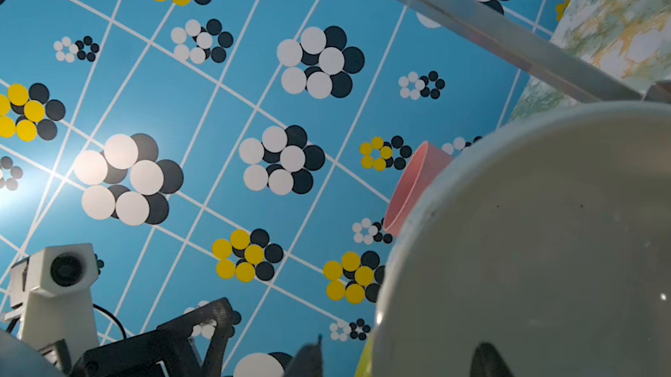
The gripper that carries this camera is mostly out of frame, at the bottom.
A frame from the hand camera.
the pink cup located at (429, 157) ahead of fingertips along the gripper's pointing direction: 22.3 cm.
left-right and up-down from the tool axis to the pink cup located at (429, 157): Right 3.4 cm, down 7.6 cm.
